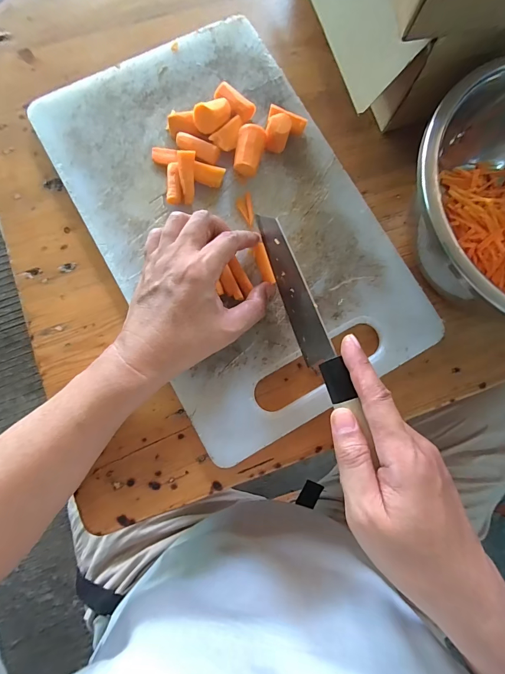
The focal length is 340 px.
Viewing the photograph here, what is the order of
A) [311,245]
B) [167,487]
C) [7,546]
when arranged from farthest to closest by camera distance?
[311,245], [167,487], [7,546]

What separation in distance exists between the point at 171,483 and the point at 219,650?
0.120m

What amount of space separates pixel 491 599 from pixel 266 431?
0.177 metres

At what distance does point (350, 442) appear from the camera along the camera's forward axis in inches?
8.75

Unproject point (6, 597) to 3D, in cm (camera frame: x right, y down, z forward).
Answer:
(-59.0, 62.5, 81.9)

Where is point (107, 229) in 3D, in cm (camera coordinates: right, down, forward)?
(-13.6, -10.0, 31.9)

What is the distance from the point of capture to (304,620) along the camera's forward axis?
0.270 metres

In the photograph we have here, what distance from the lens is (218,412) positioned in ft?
0.991

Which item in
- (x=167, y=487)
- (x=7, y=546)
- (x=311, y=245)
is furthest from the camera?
(x=311, y=245)

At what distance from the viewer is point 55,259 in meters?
0.325

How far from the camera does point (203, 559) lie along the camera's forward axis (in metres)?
0.344

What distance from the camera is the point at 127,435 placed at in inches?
12.09

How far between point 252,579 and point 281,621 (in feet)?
0.167

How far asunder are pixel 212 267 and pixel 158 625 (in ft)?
0.887

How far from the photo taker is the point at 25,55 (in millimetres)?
360

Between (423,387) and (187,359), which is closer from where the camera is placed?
(187,359)

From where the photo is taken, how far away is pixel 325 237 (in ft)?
1.095

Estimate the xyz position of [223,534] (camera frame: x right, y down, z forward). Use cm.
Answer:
(-3.0, 20.8, 36.0)

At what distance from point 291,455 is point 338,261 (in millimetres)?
188

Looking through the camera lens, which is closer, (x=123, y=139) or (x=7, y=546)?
(x=7, y=546)

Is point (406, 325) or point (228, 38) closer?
point (406, 325)

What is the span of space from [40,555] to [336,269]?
1027 mm

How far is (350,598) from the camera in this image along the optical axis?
11.33 inches
